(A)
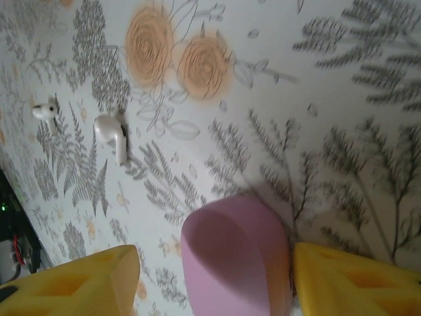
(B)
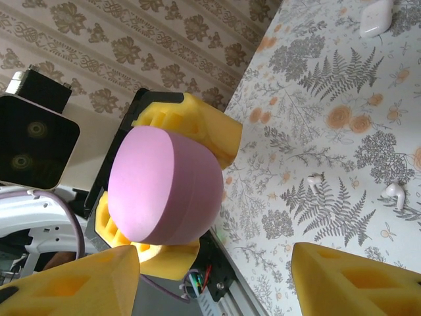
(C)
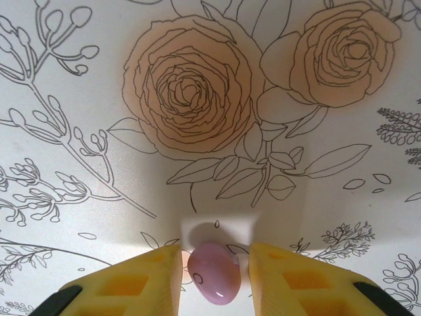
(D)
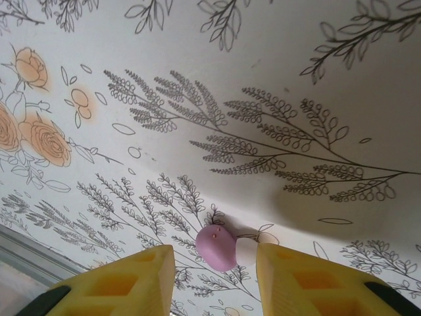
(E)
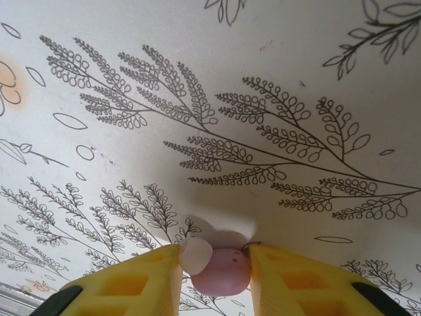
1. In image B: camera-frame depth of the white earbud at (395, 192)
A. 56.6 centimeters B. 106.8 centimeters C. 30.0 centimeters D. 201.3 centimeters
C
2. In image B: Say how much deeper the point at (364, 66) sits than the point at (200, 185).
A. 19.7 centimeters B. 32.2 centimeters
B
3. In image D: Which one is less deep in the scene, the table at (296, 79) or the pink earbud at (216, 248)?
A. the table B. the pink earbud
A
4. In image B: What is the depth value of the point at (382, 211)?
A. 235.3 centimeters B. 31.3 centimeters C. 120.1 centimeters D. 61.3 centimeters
B
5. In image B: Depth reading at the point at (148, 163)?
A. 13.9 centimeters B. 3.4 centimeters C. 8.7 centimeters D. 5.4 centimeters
C
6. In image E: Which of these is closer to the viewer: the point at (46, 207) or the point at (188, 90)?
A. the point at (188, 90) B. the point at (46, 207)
A
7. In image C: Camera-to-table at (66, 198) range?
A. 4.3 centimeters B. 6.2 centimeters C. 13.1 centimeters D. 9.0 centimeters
D
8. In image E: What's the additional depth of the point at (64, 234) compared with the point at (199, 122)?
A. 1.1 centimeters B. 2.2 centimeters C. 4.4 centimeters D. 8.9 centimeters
C
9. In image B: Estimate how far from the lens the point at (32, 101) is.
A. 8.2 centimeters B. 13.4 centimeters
B
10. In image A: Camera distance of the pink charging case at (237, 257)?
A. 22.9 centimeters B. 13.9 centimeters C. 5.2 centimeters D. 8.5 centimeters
D
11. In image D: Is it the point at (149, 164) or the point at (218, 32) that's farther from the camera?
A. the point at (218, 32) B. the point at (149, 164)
B
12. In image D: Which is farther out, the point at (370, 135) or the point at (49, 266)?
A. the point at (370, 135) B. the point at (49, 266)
B
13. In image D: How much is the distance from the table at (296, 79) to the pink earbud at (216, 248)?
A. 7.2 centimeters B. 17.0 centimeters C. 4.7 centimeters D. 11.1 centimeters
A
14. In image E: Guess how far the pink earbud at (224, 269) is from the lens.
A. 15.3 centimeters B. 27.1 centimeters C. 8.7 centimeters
C
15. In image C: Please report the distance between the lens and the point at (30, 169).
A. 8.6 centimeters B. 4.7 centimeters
A
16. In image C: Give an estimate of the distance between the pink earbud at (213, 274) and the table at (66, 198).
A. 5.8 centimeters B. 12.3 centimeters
A
